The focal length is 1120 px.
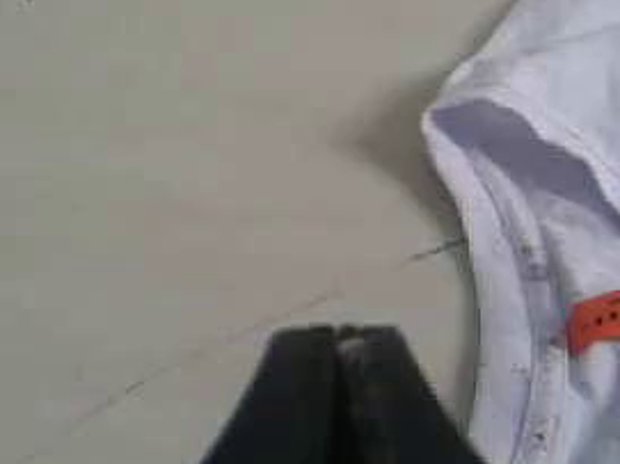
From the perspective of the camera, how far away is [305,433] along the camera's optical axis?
0.09m

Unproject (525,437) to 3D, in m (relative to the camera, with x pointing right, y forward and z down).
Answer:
(0.060, 0.325, 0.057)

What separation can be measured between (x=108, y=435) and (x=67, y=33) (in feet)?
0.74

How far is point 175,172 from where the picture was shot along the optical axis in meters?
0.42

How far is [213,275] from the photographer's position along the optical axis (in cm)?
37.9

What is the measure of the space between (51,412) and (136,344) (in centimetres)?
3.4

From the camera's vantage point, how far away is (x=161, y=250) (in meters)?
0.39

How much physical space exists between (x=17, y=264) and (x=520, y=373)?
0.17 m

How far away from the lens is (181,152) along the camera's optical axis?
0.43 metres

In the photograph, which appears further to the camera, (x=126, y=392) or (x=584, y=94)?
(x=584, y=94)

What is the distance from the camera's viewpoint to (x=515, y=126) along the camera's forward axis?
1.371ft

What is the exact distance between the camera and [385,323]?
1.186 ft

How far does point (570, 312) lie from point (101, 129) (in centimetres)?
19.6

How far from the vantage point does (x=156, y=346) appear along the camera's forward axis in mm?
357

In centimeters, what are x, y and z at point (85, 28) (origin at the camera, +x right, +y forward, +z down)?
(-10.1, 50.0, -9.1)

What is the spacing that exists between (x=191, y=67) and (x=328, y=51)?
60 mm

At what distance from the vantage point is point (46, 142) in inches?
17.20

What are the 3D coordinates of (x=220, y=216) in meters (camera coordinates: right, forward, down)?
(-0.032, 0.402, -0.006)

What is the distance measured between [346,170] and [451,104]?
0.156 ft
